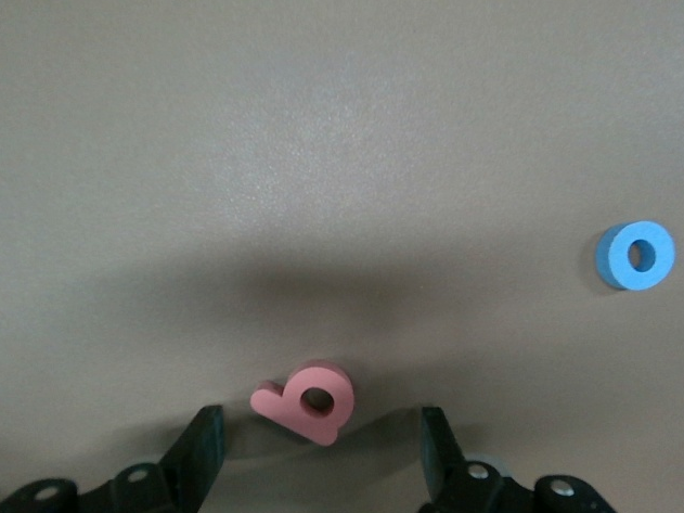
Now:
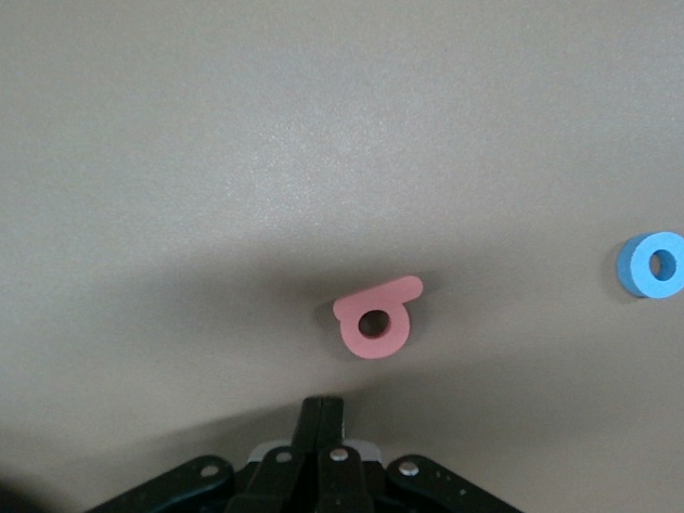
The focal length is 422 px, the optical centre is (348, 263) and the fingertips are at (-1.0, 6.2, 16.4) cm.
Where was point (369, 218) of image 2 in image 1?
[335, 208]
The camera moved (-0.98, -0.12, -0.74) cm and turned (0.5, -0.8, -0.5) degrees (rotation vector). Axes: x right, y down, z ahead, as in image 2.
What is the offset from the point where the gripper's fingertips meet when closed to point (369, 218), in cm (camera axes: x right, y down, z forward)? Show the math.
Match in image 1: (335, 208)
Lens distortion: small
Without the rotation = (335, 208) rotated by (-0.5, 0.8, 0.5) degrees = (341, 212)
Parallax in x = 341 - 369 = -28 px
Pixels from centre = 341 - 348 = -7 px
Depth = (focal length * move right - pixels from centre * move ahead) / parallax = (422 * (-0.98) - (-7) * (-0.74)) / (-28) = (-413.56 - 5.18) / (-28) = -418.74 / (-28) = 15.0 cm
Right of the camera = (x - centre x) * depth / focal length = (369 - 348) * 15.0 / 422 = 0.7 cm
Down from the camera = (y - centre y) * depth / focal length = (218 - 263) * 15.0 / 422 = -1.6 cm
Offset = (right, down, depth) - fingertips = (0.7, -1.6, 15.0) - (-1.0, 6.2, 16.4) = (1.7, -7.8, -1.4) cm
Is that point where the fingertips would close? no
